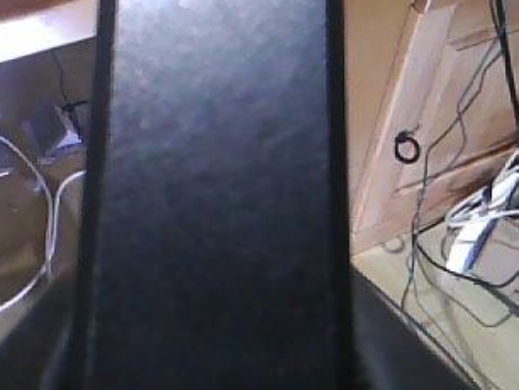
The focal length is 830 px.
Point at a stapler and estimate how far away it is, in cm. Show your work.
Position in the image: (216, 129)
Edges: (85, 195), (346, 195)
Size in pixels = 346 - 85 = 261 px
Actual size ≈ 3.1 cm
Distance from the camera = focal length · actual size / size in pixels = 830 · 3.1 / 261 = 9.9 cm
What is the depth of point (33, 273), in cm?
130.9
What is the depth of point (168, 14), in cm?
10.5
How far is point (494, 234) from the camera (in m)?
1.30
